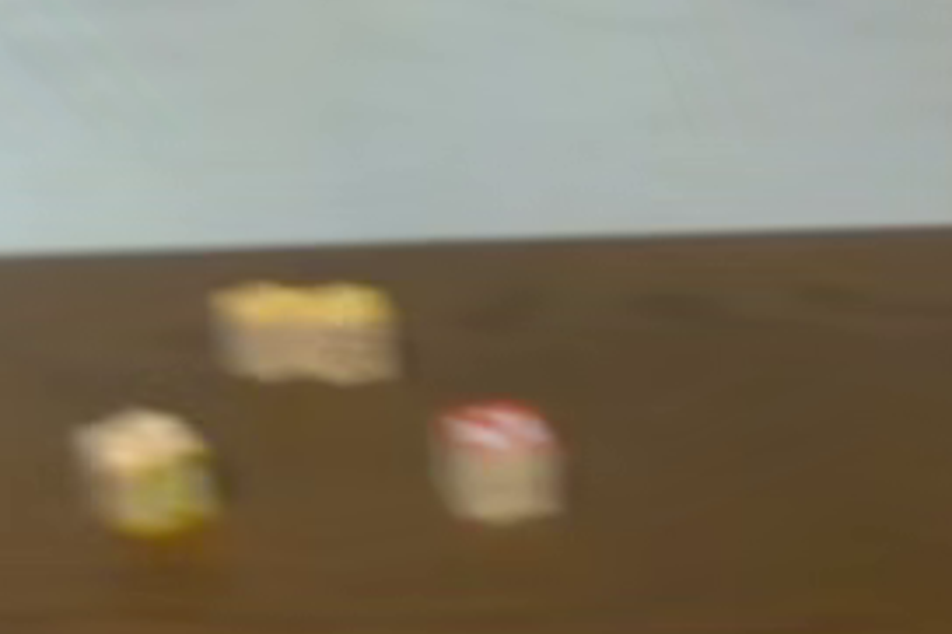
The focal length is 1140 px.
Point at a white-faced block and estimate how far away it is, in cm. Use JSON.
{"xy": [491, 432], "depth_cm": 39.4}
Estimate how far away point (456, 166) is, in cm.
59.4
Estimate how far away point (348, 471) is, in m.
0.437
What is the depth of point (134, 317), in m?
0.562
